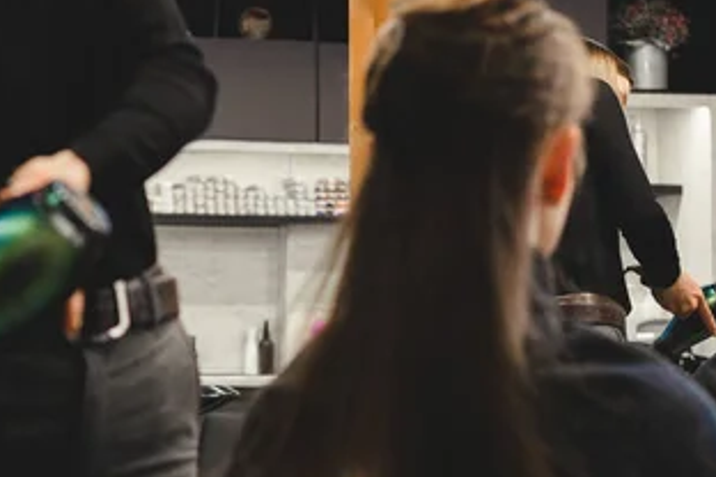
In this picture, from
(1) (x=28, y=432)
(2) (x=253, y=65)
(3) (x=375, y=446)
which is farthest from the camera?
(2) (x=253, y=65)

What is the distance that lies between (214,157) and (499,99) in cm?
620

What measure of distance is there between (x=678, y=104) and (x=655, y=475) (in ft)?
20.4

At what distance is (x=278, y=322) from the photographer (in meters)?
7.43

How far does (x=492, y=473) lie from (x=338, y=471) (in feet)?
0.32

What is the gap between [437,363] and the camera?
3.64 feet

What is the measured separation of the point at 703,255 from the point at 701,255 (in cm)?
2

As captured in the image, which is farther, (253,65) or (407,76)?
(253,65)

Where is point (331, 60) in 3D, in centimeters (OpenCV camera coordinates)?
(-11, -76, 732)

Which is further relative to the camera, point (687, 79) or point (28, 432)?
point (687, 79)

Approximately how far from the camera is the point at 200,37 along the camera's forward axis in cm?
743

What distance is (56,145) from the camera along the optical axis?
1.37 m

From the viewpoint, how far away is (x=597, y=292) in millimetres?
2995

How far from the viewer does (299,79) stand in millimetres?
7281

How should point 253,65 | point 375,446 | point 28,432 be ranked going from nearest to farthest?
point 375,446, point 28,432, point 253,65

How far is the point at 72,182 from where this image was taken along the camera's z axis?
3.97 feet

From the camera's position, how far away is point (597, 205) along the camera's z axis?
3059 millimetres

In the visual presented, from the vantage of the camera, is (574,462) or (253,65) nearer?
(574,462)

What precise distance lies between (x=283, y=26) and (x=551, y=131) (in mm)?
6636

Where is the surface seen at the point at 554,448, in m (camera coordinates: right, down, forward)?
(0.13, 0.14, 1.15)

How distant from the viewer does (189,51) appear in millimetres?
1388

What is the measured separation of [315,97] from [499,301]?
6175 millimetres

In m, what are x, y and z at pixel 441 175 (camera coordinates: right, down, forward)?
(0.06, -0.04, 1.16)
